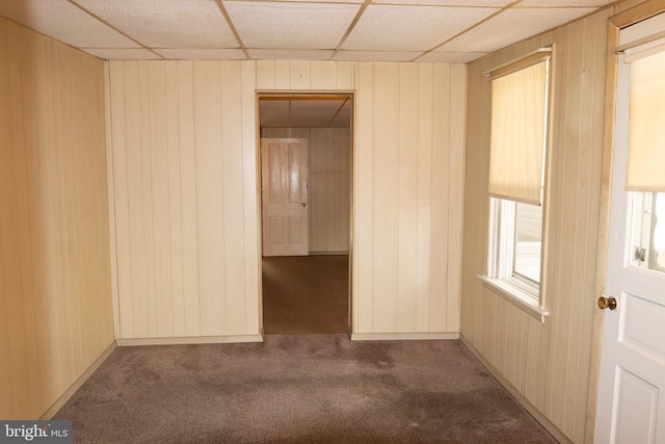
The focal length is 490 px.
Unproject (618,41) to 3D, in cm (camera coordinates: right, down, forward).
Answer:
(141, -89, 240)

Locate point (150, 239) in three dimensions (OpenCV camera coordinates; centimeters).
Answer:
(-162, 16, 434)

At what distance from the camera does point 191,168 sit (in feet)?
14.1

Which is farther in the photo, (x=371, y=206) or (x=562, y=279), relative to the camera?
(x=371, y=206)

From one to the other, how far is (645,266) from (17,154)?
134 inches

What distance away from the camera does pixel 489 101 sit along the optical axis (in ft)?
12.6

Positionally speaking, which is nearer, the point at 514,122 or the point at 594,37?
the point at 594,37

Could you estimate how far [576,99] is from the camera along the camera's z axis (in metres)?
2.74

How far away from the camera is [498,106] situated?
364 cm

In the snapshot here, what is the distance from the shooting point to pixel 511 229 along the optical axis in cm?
378

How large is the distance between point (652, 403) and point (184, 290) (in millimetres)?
3563

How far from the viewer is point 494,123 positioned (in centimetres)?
371

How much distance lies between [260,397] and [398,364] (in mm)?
1208

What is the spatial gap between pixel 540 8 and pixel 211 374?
333cm

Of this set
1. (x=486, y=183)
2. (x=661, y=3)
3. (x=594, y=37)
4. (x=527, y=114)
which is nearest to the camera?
(x=661, y=3)

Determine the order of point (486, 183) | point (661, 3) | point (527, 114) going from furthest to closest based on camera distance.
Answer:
point (486, 183) > point (527, 114) > point (661, 3)

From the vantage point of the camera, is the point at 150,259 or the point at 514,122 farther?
the point at 150,259

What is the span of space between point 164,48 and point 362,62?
65.2 inches

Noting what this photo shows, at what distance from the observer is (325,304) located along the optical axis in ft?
19.0

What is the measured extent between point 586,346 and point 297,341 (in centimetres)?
256

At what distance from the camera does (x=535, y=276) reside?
3564mm

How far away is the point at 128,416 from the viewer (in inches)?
125

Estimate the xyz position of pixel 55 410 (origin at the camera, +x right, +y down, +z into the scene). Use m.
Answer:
(-1.82, 1.24, 3.20)
